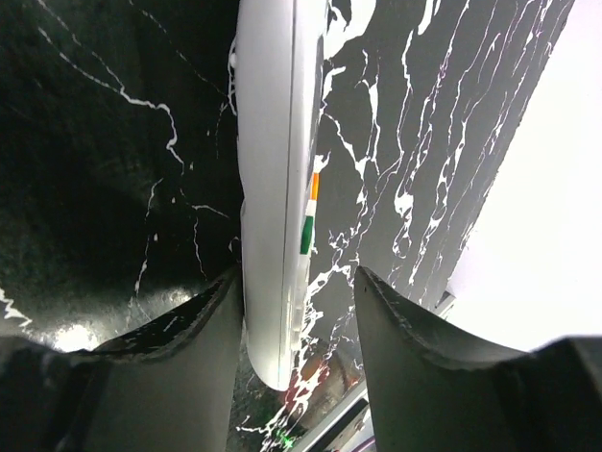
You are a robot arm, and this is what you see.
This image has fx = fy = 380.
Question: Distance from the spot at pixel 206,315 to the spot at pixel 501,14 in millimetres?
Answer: About 220 mm, straight-line.

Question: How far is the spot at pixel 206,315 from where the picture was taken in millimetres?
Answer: 95 mm.

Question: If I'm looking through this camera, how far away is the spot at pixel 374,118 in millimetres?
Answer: The spot at pixel 374,118 sits about 166 mm away.

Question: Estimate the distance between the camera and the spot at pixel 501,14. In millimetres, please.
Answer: I'd estimate 203 mm.

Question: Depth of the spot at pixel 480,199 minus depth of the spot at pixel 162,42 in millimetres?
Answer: 280 mm, approximately.

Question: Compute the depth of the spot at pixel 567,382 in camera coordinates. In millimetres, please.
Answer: Approximately 35 mm.

